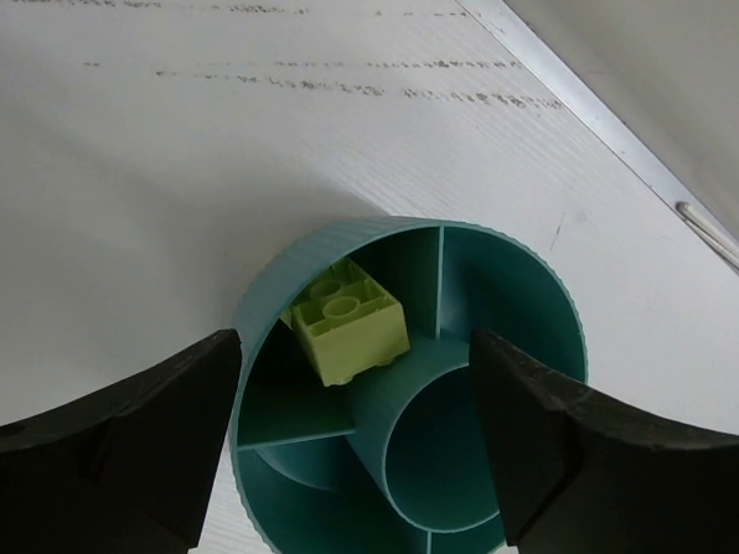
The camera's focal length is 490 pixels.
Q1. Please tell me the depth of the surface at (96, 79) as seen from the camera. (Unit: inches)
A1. In camera coordinates, the surface at (96, 79) has a depth of 8in.

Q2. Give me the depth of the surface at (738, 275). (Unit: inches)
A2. In this image, the depth of the surface at (738, 275) is roughly 15in.

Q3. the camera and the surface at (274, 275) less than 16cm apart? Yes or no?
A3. no

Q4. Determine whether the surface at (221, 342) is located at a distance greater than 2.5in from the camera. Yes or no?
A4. yes

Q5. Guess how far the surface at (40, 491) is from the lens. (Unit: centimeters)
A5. Along the camera's viewing axis, the surface at (40, 491) is 6cm out.

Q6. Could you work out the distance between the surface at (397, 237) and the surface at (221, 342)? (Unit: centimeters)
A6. From the surface at (397, 237) to the surface at (221, 342) it is 9cm.

